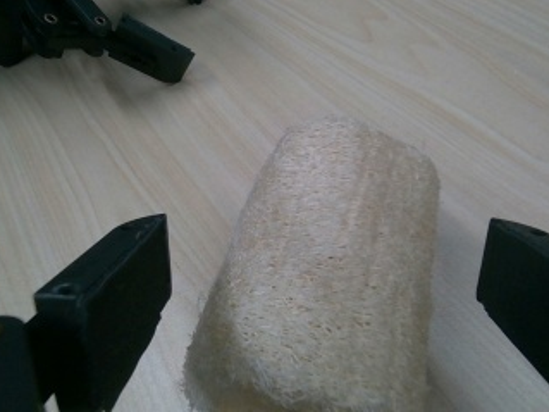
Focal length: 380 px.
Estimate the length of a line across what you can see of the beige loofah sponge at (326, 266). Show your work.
Actual span ≈ 5.6 cm
Opposite edges: (224, 261), (430, 272)
Span in the image = √((430 − 224)² + (272 − 261)²) = 206 px
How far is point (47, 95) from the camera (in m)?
0.236
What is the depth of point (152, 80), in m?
0.228
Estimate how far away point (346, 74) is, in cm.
20.5
